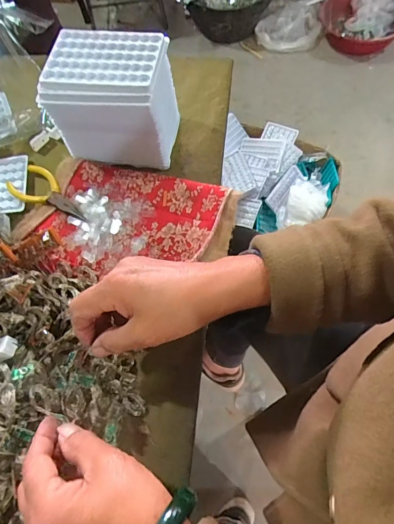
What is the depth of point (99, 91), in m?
0.388
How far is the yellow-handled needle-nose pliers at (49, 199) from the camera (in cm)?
44.1
